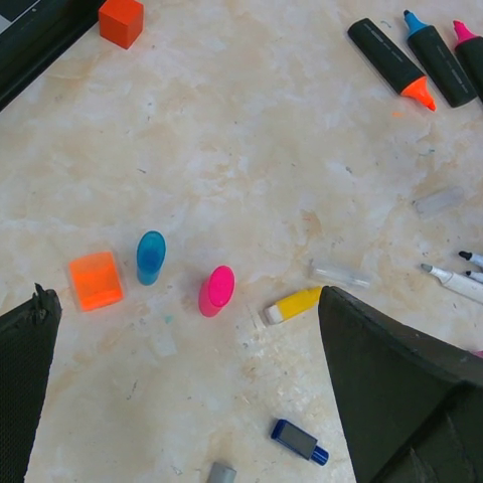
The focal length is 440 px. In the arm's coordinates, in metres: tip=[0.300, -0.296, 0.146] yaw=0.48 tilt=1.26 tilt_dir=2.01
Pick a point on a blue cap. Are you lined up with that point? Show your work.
Blue cap: pixel (415, 25)
Where the gripper would land if it went straight down: (161, 351)
Error right in the picture ≈ 0.212 m
Error up in the picture ≈ 0.282 m
Picture right, in the arm's axes = (cos(yaw), sin(yaw)) = (cos(0.48), sin(0.48)) = (0.887, 0.462)
Picture up, in the arm's axes = (-sin(yaw), cos(yaw)) = (-0.462, 0.887)
Move = error right × picture right + error up × picture up = 0.212 × (0.887, 0.462) + 0.282 × (-0.462, 0.887) = (0.058, 0.348) m
Goal = tip + move = (0.300, -0.296) + (0.058, 0.348) = (0.358, 0.052) m
Distance to move = √(0.058² + 0.348²) = 0.353 m
Lined up (within 0.02 m)? 0.353 ≥ 0.02, so no
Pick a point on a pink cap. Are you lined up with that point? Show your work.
Pink cap: pixel (215, 291)
Where the gripper would land if it went straight down: (161, 351)
Error right in the picture ≈ 0.028 m
Error up in the picture ≈ 0.030 m
Picture right, in the arm's axes = (cos(yaw), sin(yaw)) = (cos(0.48), sin(0.48)) = (0.887, 0.462)
Picture up, in the arm's axes = (-sin(yaw), cos(yaw)) = (-0.462, 0.887)
Move = error right × picture right + error up × picture up = 0.028 × (0.887, 0.462) + 0.030 × (-0.462, 0.887) = (0.011, 0.040) m
Goal = tip + move = (0.300, -0.296) + (0.011, 0.040) = (0.311, -0.256) m
Distance to move = √(0.011² + 0.040²) = 0.041 m
Lined up (within 0.02 m)? 0.041 ≥ 0.02, so no
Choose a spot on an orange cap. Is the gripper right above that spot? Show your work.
Orange cap: pixel (415, 91)
Where the gripper would land if it went straight down: (161, 351)
Error right in the picture ≈ 0.199 m
Error up in the picture ≈ 0.210 m
Picture right, in the arm's axes = (cos(yaw), sin(yaw)) = (cos(0.48), sin(0.48)) = (0.887, 0.462)
Picture up, in the arm's axes = (-sin(yaw), cos(yaw)) = (-0.462, 0.887)
Move = error right × picture right + error up × picture up = 0.199 × (0.887, 0.462) + 0.210 × (-0.462, 0.887) = (0.079, 0.278) m
Goal = tip + move = (0.300, -0.296) + (0.079, 0.278) = (0.379, -0.018) m
Distance to move = √(0.079² + 0.278²) = 0.289 m
Lined up (within 0.02 m)? 0.289 ≥ 0.02, so no
